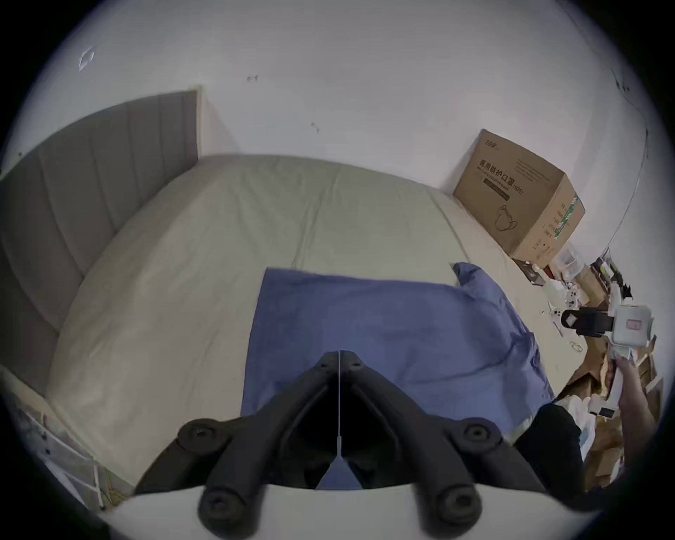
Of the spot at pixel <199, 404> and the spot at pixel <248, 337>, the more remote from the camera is the spot at pixel <248, 337>.
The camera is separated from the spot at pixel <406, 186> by 92.0cm.
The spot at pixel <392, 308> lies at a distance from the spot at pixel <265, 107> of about 100.4cm.
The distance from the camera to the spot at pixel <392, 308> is 37.1cm.
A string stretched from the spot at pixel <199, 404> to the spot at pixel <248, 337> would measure 13.0cm.
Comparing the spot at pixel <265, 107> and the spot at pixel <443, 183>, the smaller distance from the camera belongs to the spot at pixel <265, 107>.
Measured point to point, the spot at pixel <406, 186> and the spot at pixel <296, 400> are 104.6cm apart.
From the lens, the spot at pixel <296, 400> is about 6.6cm away.
